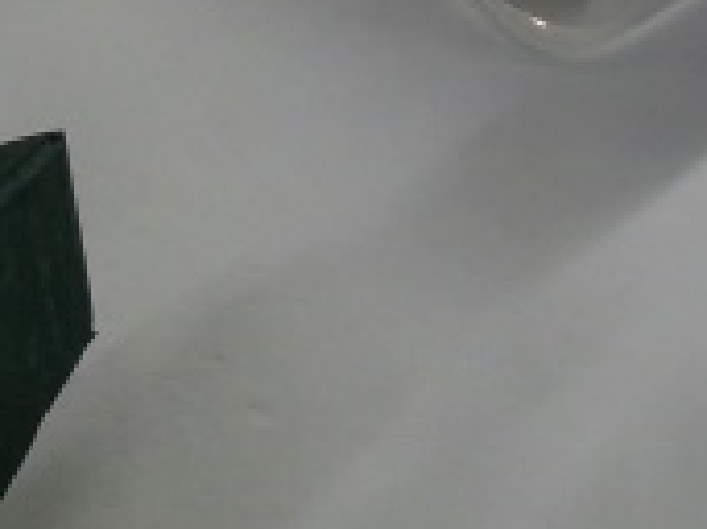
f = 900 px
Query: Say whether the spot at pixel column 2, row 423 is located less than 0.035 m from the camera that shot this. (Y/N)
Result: N.
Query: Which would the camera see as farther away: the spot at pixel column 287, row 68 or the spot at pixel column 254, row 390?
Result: The spot at pixel column 287, row 68.
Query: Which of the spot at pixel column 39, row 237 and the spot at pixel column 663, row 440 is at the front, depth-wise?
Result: The spot at pixel column 39, row 237.
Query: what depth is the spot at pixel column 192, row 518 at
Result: 0.121 m.
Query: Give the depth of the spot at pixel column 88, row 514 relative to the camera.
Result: 0.118 m.
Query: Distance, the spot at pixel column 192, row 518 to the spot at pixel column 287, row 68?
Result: 0.075 m.
